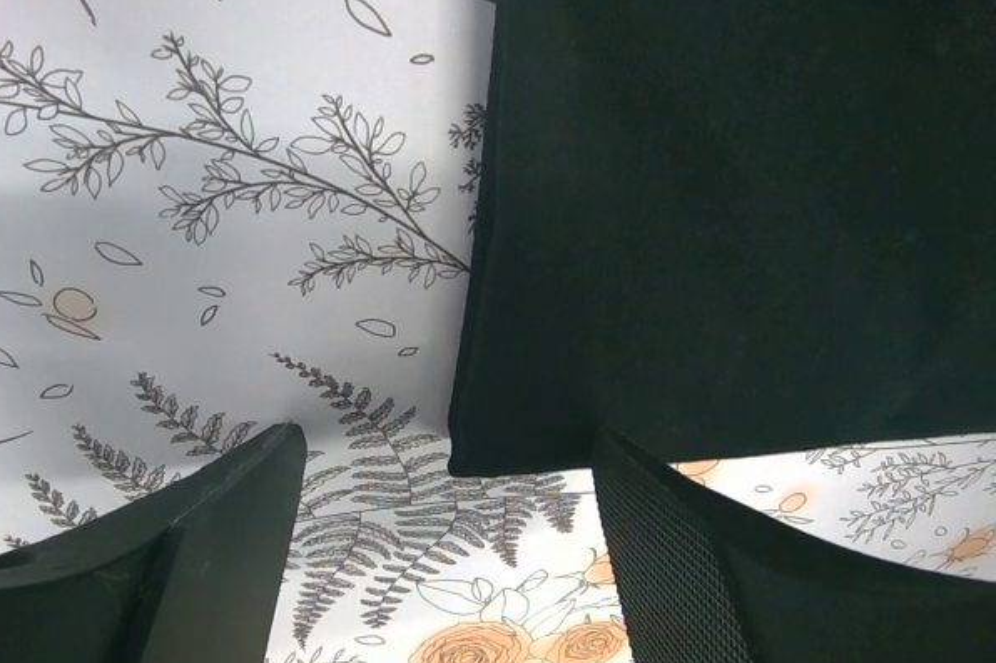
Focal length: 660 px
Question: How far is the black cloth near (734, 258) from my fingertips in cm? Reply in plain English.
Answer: Close to 7.6 centimeters.

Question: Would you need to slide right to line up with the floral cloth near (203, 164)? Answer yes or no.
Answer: No.

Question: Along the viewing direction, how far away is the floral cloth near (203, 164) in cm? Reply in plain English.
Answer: 11.5 centimeters or so.

